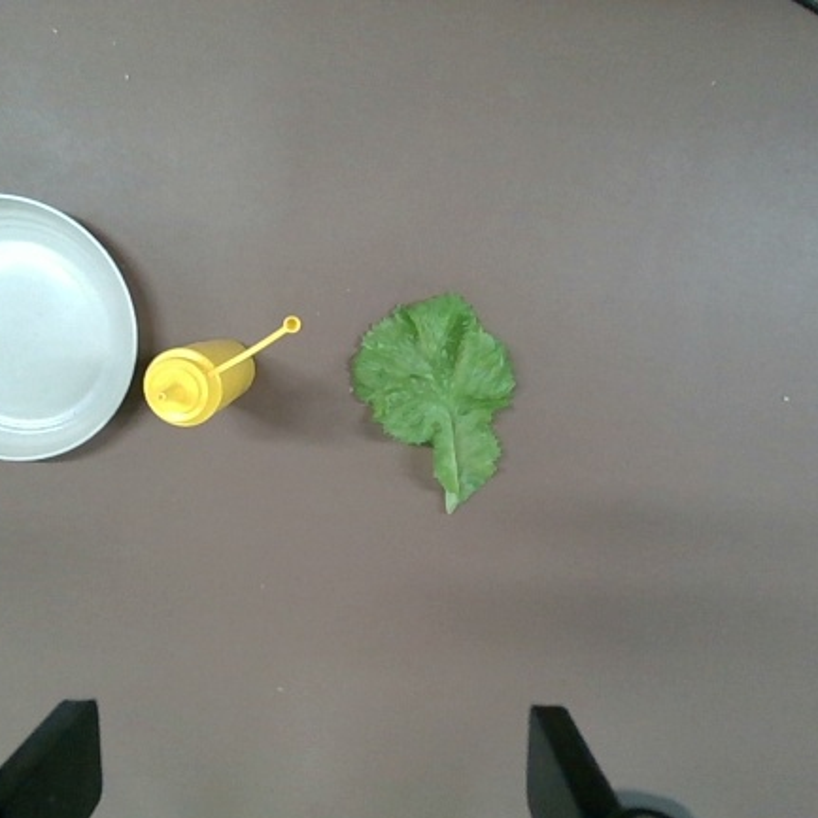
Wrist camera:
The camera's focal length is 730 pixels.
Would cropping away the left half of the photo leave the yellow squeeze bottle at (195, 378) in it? no
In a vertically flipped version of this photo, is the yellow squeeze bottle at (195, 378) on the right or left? left
